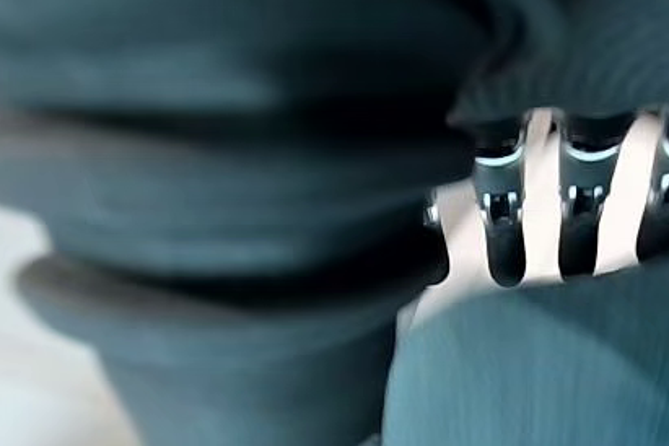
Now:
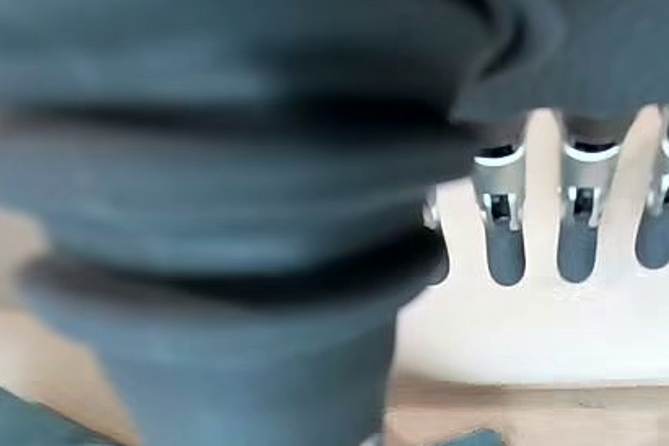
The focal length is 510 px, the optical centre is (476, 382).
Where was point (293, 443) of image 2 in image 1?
on the gripper
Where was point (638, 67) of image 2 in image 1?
on the gripper
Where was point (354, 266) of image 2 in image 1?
on the gripper
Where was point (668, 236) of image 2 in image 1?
on the gripper
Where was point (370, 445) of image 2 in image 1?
on the gripper
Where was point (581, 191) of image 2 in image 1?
on the gripper
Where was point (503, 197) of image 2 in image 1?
on the gripper
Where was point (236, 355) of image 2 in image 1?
on the gripper
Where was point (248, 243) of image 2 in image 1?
on the gripper
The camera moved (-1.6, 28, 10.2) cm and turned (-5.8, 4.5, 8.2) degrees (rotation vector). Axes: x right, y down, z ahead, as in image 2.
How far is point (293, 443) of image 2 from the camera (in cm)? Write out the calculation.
Match in image 1: it moves with the camera, so can't triangulate
Depth ~ 5.7 cm
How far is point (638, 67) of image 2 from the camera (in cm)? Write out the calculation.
Match in image 1: it moves with the camera, so can't triangulate
Depth ~ 6.6 cm
